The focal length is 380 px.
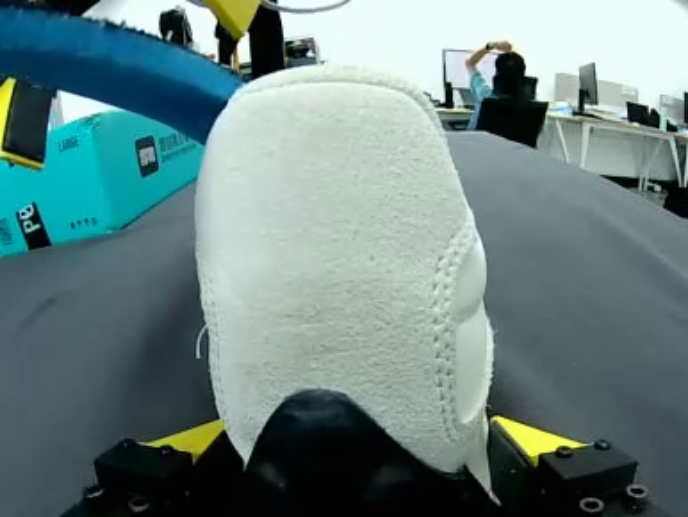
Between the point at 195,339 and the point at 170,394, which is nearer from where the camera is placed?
the point at 170,394

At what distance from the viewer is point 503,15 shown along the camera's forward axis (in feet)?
8.694

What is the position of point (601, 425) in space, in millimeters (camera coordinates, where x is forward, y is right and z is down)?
(113, 102, 65)

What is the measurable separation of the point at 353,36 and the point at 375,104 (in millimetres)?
3279

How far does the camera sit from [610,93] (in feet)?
9.188

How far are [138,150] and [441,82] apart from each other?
3.016 m

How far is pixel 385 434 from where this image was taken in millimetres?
68

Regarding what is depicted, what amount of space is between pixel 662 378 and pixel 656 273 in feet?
0.416

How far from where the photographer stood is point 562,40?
2.690m

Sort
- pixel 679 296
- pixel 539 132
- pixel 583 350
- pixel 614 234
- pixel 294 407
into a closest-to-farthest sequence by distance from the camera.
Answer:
pixel 294 407 → pixel 583 350 → pixel 679 296 → pixel 614 234 → pixel 539 132

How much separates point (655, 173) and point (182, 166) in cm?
458.5

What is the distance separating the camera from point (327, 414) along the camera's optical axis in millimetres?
66

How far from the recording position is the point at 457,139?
824 mm

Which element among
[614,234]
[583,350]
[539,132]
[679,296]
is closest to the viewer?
[583,350]

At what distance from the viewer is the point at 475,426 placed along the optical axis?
0.248 ft

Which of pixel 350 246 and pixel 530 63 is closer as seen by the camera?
pixel 350 246

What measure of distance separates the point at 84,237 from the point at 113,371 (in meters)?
0.341

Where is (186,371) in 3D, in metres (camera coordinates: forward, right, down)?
(0.174, -0.081, 0.056)

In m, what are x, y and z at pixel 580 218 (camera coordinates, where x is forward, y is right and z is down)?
(0.322, 0.234, -0.044)

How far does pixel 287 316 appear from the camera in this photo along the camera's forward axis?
70 millimetres

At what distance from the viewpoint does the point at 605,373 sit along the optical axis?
0.138 metres

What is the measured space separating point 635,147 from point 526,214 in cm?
412.5
